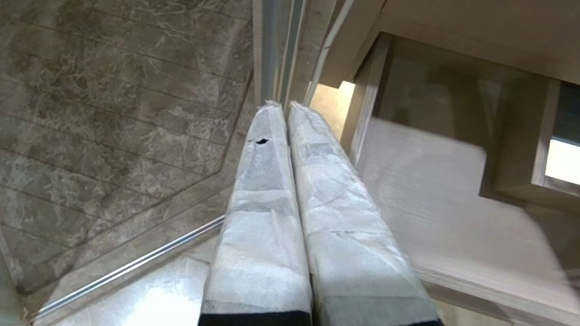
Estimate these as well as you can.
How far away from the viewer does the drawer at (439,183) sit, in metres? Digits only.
0.814
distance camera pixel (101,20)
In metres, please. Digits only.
1.039
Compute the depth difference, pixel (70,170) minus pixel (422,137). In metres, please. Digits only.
0.141
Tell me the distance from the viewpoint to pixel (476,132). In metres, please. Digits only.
0.833
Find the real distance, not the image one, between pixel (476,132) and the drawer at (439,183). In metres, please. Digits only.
0.118
